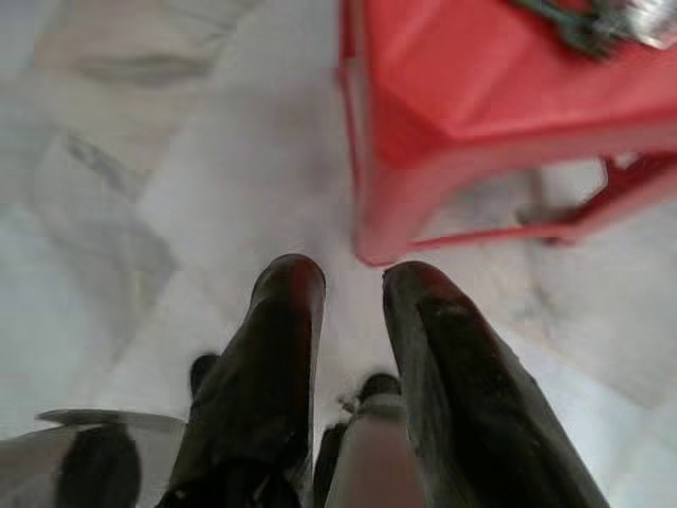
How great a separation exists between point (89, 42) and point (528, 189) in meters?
0.852

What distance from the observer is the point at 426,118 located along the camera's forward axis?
0.772 ft

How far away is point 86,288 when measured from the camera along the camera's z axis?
711mm

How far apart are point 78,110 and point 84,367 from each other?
1.552ft

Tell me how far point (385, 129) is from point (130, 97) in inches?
28.41

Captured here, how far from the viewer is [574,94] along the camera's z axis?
22.4 cm

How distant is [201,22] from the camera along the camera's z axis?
804 millimetres

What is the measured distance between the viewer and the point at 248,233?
692 mm

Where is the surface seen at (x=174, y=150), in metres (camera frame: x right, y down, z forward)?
(-0.283, -0.169, 0.743)

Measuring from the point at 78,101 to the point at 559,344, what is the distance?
36.81 inches

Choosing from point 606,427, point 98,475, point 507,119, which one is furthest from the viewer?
point 606,427

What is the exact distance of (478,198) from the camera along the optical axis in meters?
0.652

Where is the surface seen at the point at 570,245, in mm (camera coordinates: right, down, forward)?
(344, -5, 630)

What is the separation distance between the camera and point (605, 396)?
24.07 inches

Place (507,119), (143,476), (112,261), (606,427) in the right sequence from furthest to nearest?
1. (112,261)
2. (606,427)
3. (143,476)
4. (507,119)

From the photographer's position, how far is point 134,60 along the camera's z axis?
2.677ft

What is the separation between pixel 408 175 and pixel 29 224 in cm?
75.0

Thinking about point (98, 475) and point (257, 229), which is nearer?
point (98, 475)

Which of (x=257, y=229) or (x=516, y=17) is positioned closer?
(x=516, y=17)

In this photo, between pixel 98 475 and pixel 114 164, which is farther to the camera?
pixel 114 164

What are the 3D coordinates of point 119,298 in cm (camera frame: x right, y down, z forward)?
(-35.8, 8.3, 70.2)

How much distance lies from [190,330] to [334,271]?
0.248 metres

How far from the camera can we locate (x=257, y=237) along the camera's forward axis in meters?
0.690
